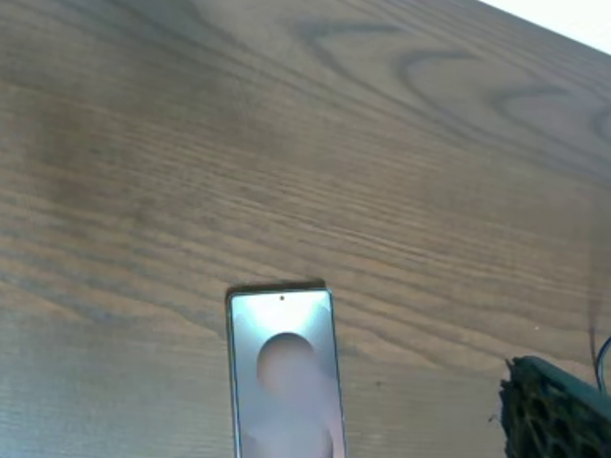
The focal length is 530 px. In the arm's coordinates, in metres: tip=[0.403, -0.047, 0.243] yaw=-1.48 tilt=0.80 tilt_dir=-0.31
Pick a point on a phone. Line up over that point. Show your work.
Phone: pixel (290, 424)
Where the gripper would land: (81, 357)
Offset right in the image ~ 0.136 m
Offset up in the image ~ -0.042 m
Image right, in the arm's axes = (cos(yaw), sin(yaw)) = (cos(-1.48), sin(-1.48)) = (0.091, -0.996)
Image up, in the arm's axes = (-sin(yaw), cos(yaw)) = (0.996, 0.091)
Move = offset right * image right + offset up * image up = 0.136 * (0.091, -0.996) + (-0.042) * (0.996, 0.091) = (-0.029, -0.139) m
Target = tip + move = (0.403, -0.047) + (-0.029, -0.139) = (0.374, -0.186) m
Distance to move = sqrt((-0.029)**2 + (-0.139)**2) = 0.142 m
Lined up already (within 0.02 m)? 0.142 >= 0.02, so no
